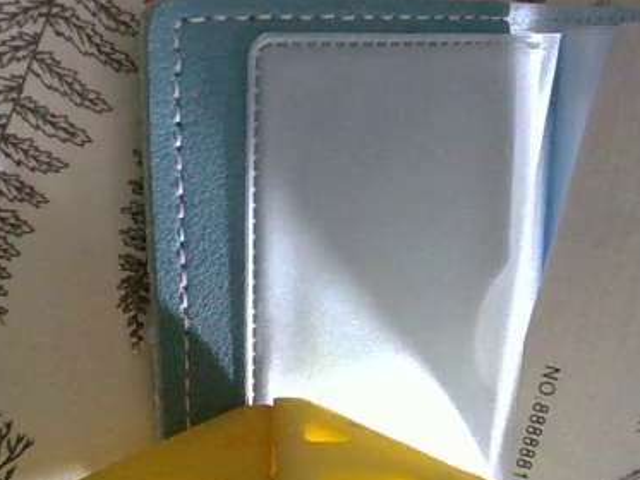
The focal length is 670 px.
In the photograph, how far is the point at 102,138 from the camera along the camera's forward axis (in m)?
0.08

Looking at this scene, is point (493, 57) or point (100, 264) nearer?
point (100, 264)

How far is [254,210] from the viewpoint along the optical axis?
87mm

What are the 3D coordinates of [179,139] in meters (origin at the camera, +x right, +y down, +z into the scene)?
(-0.017, -0.012, 0.080)

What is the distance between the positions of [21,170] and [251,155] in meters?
0.03

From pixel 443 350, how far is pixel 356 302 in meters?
0.02

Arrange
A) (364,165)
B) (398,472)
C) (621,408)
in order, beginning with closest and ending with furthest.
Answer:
1. (398,472)
2. (364,165)
3. (621,408)

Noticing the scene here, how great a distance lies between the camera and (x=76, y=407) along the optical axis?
84 millimetres

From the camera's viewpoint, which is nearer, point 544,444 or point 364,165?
point 364,165

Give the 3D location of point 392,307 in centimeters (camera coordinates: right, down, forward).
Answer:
(1.1, 1.0, 10.4)

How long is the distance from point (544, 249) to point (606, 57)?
34 mm

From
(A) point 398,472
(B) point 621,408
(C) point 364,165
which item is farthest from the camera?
(B) point 621,408

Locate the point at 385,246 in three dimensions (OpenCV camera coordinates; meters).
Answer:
(0.009, 0.001, 0.100)

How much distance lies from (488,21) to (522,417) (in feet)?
0.22

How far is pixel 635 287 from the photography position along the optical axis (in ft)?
0.36

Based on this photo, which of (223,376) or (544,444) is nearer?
(223,376)

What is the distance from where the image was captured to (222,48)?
80 millimetres

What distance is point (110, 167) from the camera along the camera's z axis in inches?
3.16

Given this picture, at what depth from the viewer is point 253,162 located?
0.09 meters

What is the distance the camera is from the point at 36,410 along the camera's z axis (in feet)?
0.27

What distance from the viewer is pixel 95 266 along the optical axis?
82 millimetres

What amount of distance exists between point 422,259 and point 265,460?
0.04 meters
